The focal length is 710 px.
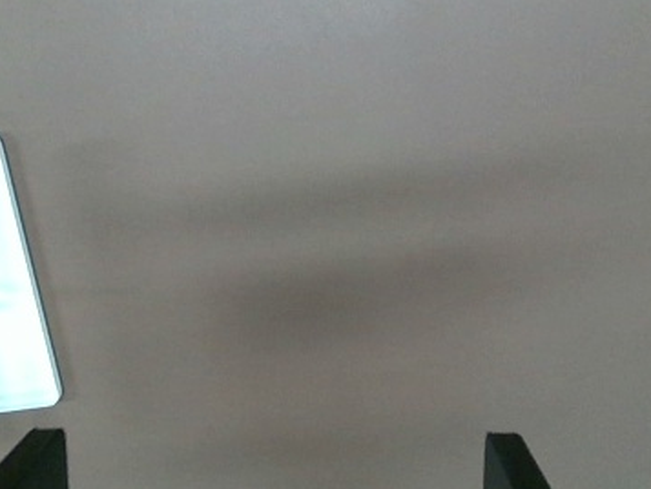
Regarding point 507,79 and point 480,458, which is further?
point 480,458

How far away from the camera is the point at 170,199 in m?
0.573

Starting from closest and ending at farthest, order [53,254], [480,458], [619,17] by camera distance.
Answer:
[619,17] < [53,254] < [480,458]

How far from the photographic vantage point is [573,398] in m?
0.612

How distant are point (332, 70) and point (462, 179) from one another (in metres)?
0.135

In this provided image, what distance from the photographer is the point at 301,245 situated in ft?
1.906

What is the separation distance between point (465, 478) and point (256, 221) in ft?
0.956

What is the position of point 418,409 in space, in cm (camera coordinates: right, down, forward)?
(7.9, 14.0, 61.9)

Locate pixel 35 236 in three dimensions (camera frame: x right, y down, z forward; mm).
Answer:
(-240, -7, 584)

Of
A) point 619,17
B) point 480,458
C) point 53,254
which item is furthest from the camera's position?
point 480,458

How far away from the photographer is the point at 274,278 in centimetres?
58.9

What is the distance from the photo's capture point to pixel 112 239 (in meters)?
0.584

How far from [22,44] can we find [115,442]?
347mm

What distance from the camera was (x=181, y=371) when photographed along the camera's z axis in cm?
61.4

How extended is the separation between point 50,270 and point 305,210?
0.723ft

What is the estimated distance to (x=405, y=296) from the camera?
1.939ft

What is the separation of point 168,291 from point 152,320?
3.0 centimetres

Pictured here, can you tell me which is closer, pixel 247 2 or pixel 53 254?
pixel 247 2

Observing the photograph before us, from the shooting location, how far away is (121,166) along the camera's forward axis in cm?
56.7

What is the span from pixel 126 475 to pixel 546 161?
0.451 metres

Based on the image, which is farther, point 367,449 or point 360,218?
point 367,449

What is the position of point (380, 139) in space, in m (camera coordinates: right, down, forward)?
(0.043, -0.084, 0.555)

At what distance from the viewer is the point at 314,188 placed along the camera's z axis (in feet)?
1.862
